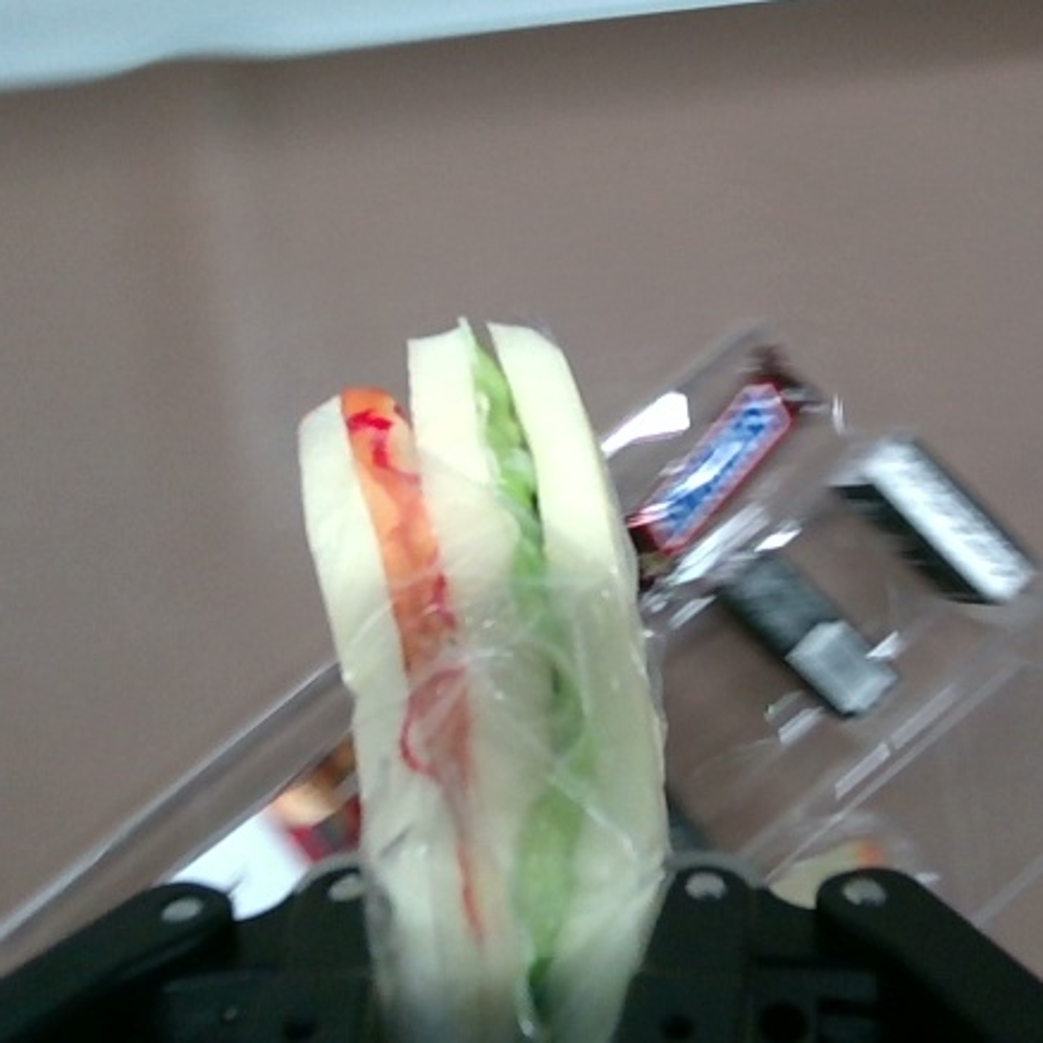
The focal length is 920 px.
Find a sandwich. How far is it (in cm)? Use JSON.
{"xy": [476, 566], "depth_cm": 12.3}
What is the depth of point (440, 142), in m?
0.510
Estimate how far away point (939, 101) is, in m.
0.515
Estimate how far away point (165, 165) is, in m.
0.508
